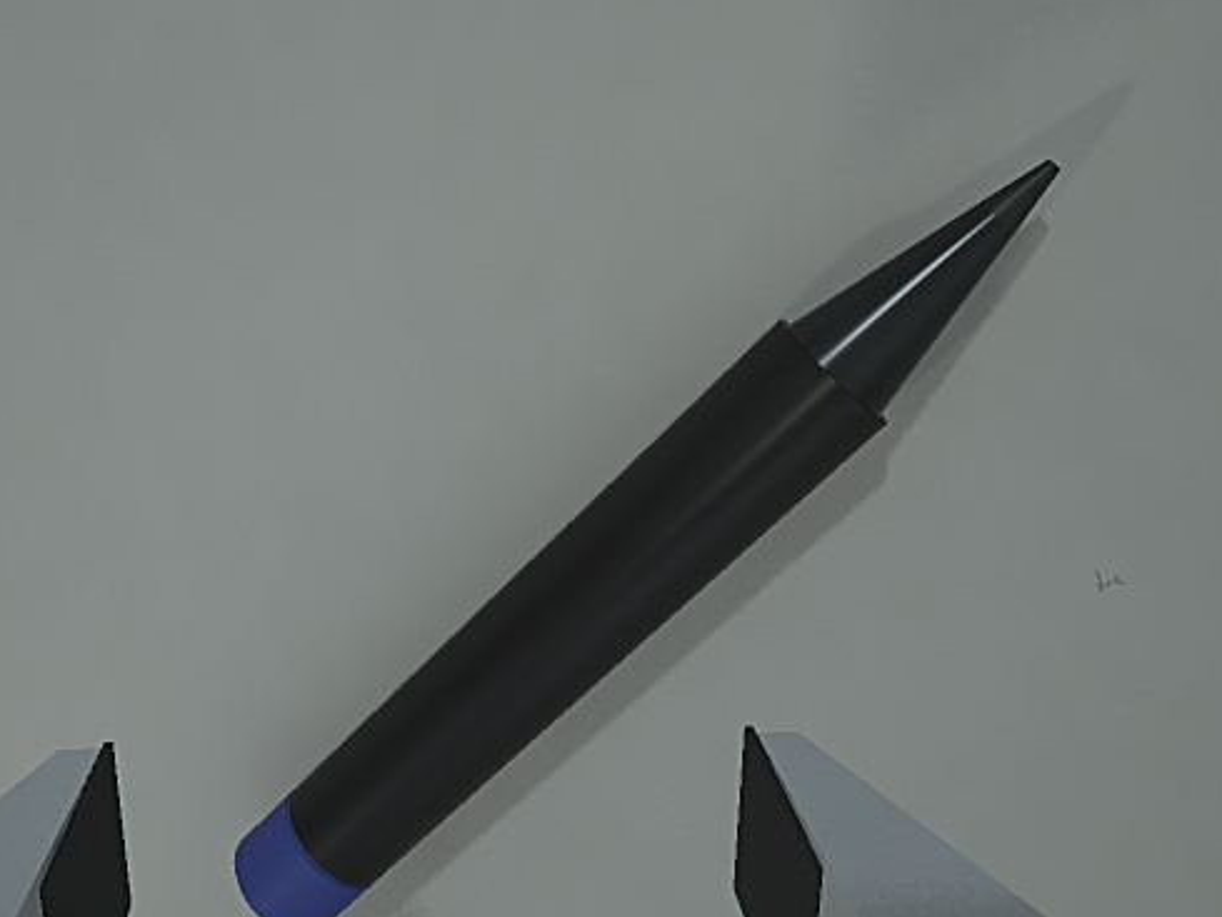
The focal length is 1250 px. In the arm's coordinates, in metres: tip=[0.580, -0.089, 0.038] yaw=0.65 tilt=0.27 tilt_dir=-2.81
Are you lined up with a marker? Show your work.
Marker: pixel (620, 570)
Spot straight below the gripper: (520, 628)
Error right in the image ≈ 0.012 m
Error up in the image ≈ 0.010 m
Image right, in the arm's axes = (cos(yaw), sin(yaw)) = (cos(0.65), sin(0.65)) = (0.796, 0.605)
Image up, in the arm's axes = (-sin(yaw), cos(yaw)) = (-0.605, 0.796)
Move = error right · image right + error up · image up = 0.012 · (0.796, 0.605) + 0.010 · (-0.605, 0.796) = (0.004, 0.015) m
Target = tip + move = (0.580, -0.089) + (0.004, 0.015) = (0.584, -0.074) m
Length of the move = √(0.004² + 0.015²) = 0.016 m
Lined up (within 0.02 m)? 0.016 < 0.02, so yes
